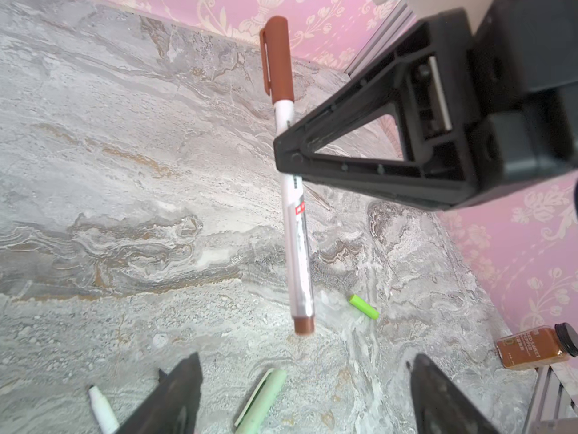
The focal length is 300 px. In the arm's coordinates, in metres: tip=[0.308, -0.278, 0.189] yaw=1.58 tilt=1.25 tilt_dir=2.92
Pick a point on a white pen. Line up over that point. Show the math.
White pen: at (106, 419)
Going straight down, the gripper lands at: (155, 430)
Offset right in the image ≈ -0.032 m
Offset up in the image ≈ 0.003 m
Image right, in the arm's axes = (cos(yaw), sin(yaw)) = (cos(1.58), sin(1.58)) = (-0.009, 1.000)
Image up, in the arm's axes = (-sin(yaw), cos(yaw)) = (-1.000, -0.009)
Move = offset right × image right + offset up × image up = -0.032 × (-0.009, 1.000) + 0.003 × (-1.000, -0.009) = (-0.003, -0.032) m
Goal = tip + move = (0.308, -0.278) + (-0.003, -0.032) = (0.305, -0.310) m
Distance to move = √((-0.003)² + (-0.032)²) = 0.032 m
Lined up before moving (within 0.02 m)? 0.032 ≥ 0.02, so no
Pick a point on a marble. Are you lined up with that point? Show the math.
Marble: at (82, 222)
Going straight down, the gripper lands at: (155, 430)
Offset right in the image ≈ -0.095 m
Offset up in the image ≈ 0.125 m
Image right, in the arm's axes = (cos(yaw), sin(yaw)) = (cos(1.58), sin(1.58)) = (-0.009, 1.000)
Image up, in the arm's axes = (-sin(yaw), cos(yaw)) = (-1.000, -0.009)
Move = offset right × image right + offset up × image up = -0.095 × (-0.009, 1.000) + 0.125 × (-1.000, -0.009) = (-0.124, -0.096) m
Goal = tip + move = (0.308, -0.278) + (-0.124, -0.096) = (0.184, -0.374) m
Distance to move = √((-0.124)² + (-0.096)²) = 0.157 m
Lined up (within 0.02 m)? 0.157 ≥ 0.02, so no
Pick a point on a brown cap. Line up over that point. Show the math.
Brown cap: at (275, 33)
Going straight down, the gripper lands at: (155, 430)
Offset right in the image ≈ -0.035 m (measured in the arm's xy plane; from this camera angle, the point appears right of the landing spot)
Offset up in the image ≈ 0.131 m
Image right, in the arm's axes = (cos(yaw), sin(yaw)) = (cos(1.58), sin(1.58)) = (-0.009, 1.000)
Image up, in the arm's axes = (-sin(yaw), cos(yaw)) = (-1.000, -0.009)
Move = offset right × image right + offset up × image up = -0.035 × (-0.009, 1.000) + 0.131 × (-1.000, -0.009) = (-0.131, -0.036) m
Goal = tip + move = (0.308, -0.278) + (-0.131, -0.036) = (0.177, -0.314) m
Distance to move = √((-0.131)² + (-0.036)²) = 0.136 m
Lined up before moving (within 0.02 m)? 0.136 ≥ 0.02, so no
